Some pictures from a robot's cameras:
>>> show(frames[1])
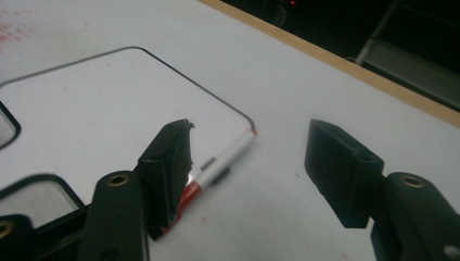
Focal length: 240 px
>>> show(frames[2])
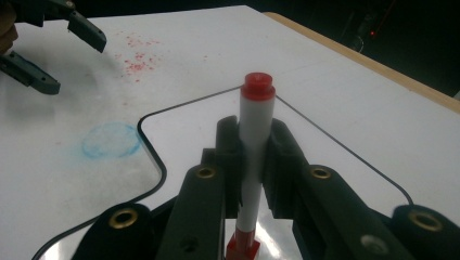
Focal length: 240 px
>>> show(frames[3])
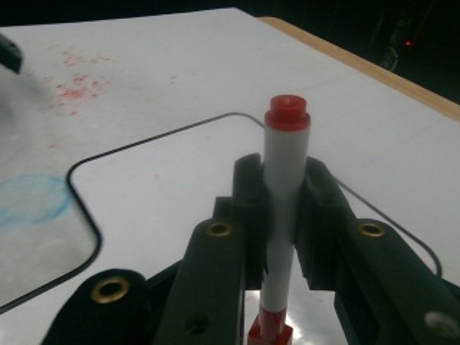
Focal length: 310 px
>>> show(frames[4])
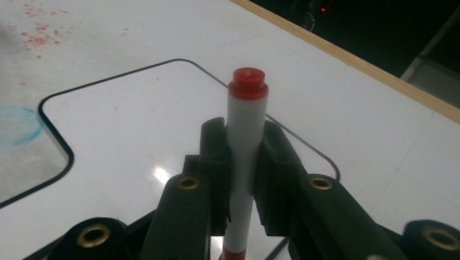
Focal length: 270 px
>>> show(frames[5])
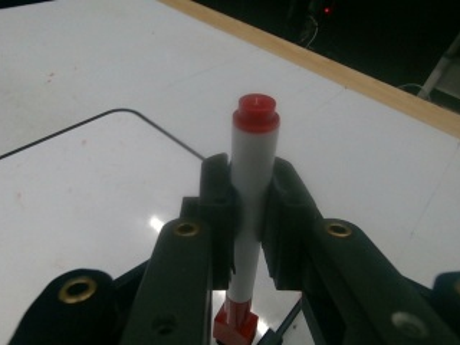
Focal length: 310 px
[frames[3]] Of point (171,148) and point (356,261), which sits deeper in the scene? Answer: point (171,148)
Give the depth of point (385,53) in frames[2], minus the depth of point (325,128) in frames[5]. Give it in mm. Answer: 1287 millimeters
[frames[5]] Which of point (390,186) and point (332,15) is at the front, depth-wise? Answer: point (390,186)
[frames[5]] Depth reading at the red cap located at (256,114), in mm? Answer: approx. 75 millimeters
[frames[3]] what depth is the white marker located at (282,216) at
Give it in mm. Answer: approx. 89 millimeters
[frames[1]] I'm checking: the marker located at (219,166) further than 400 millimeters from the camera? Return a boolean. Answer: false
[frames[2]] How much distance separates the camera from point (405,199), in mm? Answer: approx. 194 millimeters
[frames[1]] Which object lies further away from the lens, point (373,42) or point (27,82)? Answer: point (373,42)
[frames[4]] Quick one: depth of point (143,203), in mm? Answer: approx. 165 millimeters
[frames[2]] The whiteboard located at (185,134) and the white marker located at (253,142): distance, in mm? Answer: approx. 140 millimeters
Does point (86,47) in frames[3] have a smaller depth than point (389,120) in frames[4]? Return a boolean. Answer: false
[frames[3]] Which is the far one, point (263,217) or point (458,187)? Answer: point (458,187)
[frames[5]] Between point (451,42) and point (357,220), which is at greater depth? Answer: point (451,42)
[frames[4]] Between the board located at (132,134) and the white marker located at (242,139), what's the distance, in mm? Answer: approx. 144 millimeters
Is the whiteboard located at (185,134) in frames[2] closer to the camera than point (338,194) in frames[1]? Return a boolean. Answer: false
